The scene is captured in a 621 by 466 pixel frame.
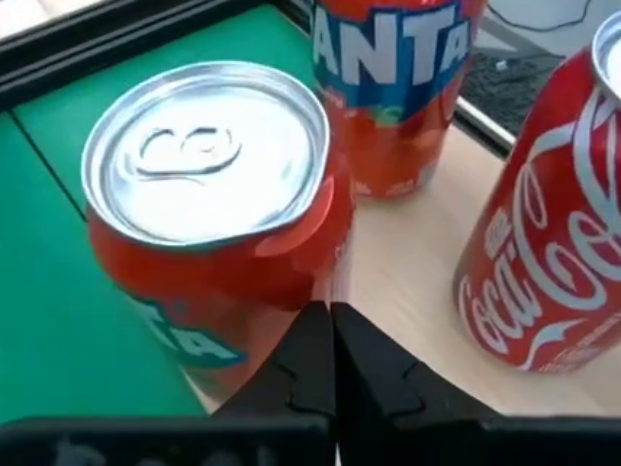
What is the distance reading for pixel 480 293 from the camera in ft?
0.599

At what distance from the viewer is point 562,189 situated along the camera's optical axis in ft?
0.407

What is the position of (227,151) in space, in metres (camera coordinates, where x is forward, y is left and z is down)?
(0.112, 0.020, -0.019)

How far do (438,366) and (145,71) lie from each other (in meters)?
0.326

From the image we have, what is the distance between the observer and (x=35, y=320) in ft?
0.857

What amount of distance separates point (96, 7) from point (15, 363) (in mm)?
312

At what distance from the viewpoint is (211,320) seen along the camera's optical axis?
113 mm

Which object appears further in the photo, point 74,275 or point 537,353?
point 74,275

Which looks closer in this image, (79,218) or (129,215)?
(129,215)

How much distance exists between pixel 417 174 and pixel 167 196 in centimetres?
15.4

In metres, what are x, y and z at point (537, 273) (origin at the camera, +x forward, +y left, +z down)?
(0.148, -0.070, 0.013)

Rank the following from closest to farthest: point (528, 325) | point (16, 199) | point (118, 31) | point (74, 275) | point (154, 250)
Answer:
1. point (154, 250)
2. point (528, 325)
3. point (74, 275)
4. point (16, 199)
5. point (118, 31)

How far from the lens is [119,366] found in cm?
24.6

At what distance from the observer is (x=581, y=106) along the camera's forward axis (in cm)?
11.6

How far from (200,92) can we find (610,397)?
19.2 cm

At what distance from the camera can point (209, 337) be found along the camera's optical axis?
0.121 metres

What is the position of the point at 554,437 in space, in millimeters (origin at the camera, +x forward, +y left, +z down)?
(34, -18, 15)

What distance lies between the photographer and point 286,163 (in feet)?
0.360

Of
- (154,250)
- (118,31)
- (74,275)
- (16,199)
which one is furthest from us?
(118,31)

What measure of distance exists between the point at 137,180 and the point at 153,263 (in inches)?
0.84

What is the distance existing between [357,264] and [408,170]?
0.168 feet

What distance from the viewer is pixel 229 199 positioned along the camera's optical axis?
10.4 cm

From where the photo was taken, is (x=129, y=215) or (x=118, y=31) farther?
(x=118, y=31)
